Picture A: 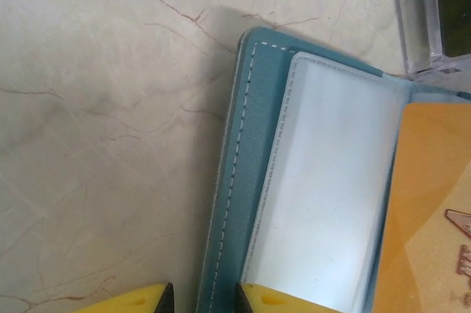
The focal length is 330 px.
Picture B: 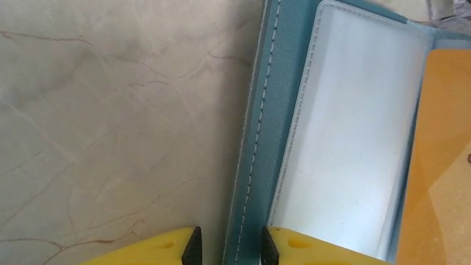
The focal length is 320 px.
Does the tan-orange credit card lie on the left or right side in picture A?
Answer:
Right.
